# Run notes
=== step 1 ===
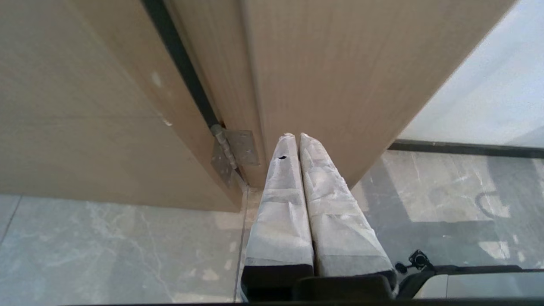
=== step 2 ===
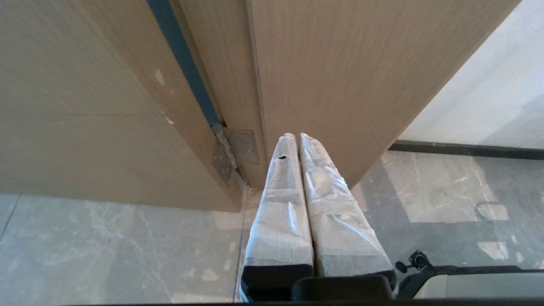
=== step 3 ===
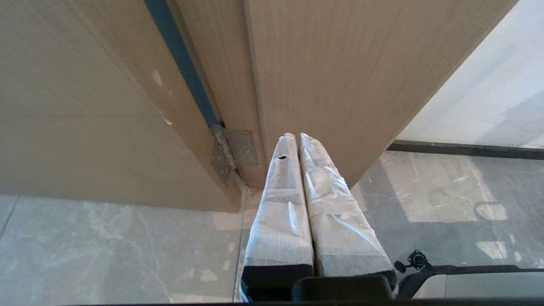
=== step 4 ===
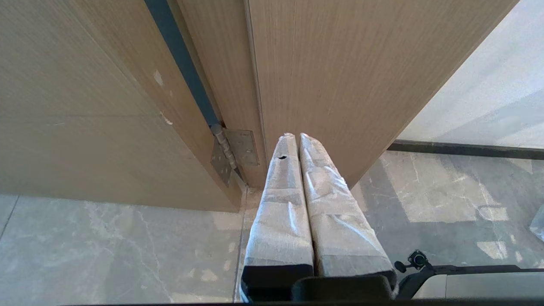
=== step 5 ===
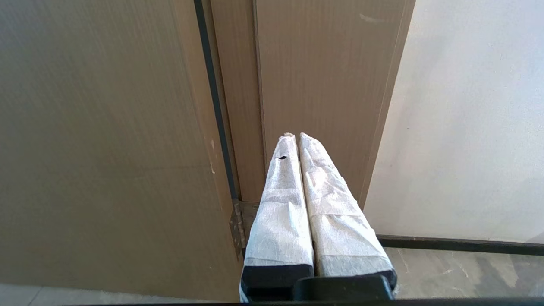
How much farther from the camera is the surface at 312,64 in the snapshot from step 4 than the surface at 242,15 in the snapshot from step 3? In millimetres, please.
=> 36 millimetres
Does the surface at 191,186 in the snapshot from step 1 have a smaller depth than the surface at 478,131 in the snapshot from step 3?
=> yes
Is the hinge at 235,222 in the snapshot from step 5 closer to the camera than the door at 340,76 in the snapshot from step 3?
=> no
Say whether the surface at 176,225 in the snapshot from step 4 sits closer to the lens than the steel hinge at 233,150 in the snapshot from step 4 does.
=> no
